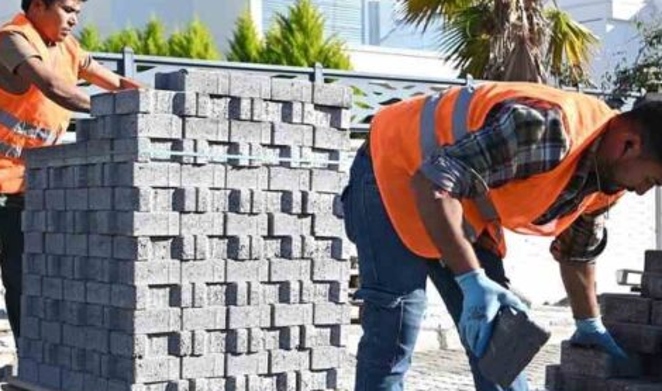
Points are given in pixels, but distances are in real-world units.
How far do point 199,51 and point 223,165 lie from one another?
10.3 m

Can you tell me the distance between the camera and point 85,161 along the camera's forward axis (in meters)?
5.90

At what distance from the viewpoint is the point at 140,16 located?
19824 mm

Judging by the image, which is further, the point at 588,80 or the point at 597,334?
the point at 588,80

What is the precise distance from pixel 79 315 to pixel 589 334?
249 cm

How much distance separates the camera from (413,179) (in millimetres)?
3914

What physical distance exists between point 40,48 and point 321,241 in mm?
1743

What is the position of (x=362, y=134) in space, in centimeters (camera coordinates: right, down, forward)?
(36, -68, 1327)

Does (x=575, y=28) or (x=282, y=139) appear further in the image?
(x=575, y=28)

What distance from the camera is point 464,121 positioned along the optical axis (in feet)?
13.2

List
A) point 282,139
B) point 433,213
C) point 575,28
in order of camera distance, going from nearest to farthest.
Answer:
point 433,213 < point 282,139 < point 575,28

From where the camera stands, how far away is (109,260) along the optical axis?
560 cm

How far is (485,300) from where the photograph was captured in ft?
12.6

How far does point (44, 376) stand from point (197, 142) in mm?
1521

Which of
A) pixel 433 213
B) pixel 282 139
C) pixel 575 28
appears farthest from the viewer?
pixel 575 28

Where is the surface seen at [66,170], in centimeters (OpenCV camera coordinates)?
(-133, -12, 609)

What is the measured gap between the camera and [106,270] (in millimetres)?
5615

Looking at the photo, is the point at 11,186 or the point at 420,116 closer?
the point at 420,116

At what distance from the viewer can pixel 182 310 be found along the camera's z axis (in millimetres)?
5558

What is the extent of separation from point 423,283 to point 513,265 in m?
9.85

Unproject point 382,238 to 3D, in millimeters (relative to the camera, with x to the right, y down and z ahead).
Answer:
(191, 158, 4346)

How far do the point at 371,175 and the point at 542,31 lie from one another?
35.4 ft

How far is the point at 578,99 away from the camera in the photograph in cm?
420
